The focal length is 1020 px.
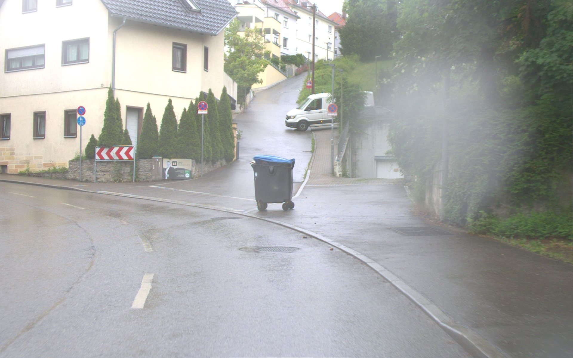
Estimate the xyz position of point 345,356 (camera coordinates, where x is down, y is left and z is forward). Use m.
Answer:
(1.43, -0.48, 8.11)

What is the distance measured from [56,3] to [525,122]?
108 ft

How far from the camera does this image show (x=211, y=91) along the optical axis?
43.8 metres

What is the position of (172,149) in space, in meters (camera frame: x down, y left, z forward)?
(-1.05, 4.62, 42.11)

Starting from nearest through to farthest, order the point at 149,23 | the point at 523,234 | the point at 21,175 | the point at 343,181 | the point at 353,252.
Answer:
the point at 353,252
the point at 523,234
the point at 343,181
the point at 149,23
the point at 21,175

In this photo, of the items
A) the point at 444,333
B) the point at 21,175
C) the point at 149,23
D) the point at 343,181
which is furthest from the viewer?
the point at 21,175

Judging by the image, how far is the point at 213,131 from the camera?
4333 cm

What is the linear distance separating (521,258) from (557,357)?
25.3 ft

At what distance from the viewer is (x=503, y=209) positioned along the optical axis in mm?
18925

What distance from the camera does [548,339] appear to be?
8209 mm

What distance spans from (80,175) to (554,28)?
29338 millimetres

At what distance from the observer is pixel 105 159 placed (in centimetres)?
4279

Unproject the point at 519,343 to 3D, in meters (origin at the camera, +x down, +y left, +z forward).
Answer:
(1.32, -1.85, 8.04)

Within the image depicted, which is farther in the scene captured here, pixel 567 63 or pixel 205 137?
pixel 205 137

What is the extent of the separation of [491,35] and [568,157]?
2.64 meters

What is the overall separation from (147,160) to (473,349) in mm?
34921

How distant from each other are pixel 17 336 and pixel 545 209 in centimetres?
1209

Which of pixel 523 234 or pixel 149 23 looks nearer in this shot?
pixel 523 234

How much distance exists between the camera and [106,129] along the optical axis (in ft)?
147

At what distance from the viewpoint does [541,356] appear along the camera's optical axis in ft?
24.6

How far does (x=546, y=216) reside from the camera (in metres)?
18.3

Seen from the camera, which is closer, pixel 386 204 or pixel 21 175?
pixel 386 204

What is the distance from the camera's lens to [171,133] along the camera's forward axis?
42.1 m
